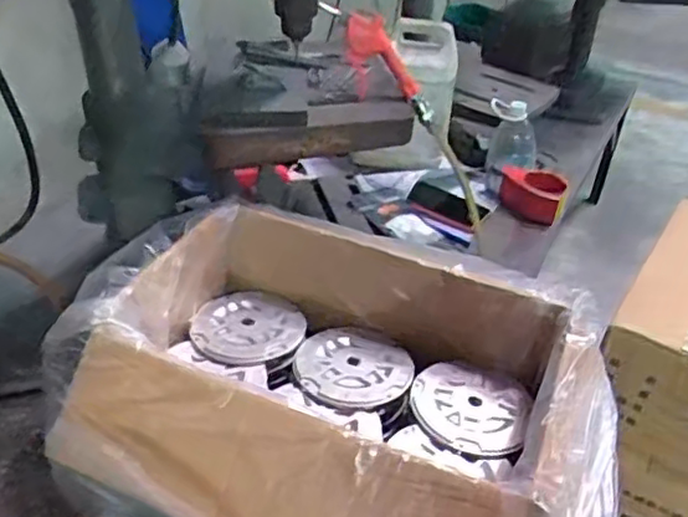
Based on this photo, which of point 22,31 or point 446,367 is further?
point 22,31

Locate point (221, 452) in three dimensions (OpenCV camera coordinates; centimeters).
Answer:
(-10.7, 17.0, 61.5)

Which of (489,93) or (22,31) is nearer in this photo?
(22,31)

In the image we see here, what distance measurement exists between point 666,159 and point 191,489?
2282 mm

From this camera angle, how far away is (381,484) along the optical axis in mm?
576

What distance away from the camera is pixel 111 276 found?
0.711 m

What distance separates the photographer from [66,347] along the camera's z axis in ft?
2.235

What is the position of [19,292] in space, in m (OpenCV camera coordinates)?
(-0.462, 0.049, 1.003)

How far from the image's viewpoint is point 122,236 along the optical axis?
1.011 m

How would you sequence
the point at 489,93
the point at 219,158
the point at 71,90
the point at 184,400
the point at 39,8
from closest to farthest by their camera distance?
the point at 184,400, the point at 219,158, the point at 39,8, the point at 71,90, the point at 489,93

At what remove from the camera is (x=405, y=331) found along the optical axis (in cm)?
85.4

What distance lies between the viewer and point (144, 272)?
2.491 ft

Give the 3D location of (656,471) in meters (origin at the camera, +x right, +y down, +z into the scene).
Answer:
(0.491, 0.335, 1.110)

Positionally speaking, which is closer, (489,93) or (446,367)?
(446,367)

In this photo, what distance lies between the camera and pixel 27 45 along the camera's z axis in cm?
120.4

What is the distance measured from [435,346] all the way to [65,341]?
421 mm

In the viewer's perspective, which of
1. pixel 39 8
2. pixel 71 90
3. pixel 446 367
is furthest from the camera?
pixel 71 90

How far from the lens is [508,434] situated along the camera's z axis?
73.3 centimetres

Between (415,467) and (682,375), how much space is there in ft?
2.006

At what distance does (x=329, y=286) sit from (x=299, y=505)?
31.3 cm

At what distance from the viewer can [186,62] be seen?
97.9 cm

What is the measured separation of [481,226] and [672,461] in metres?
0.468

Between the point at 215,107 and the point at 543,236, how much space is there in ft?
1.971
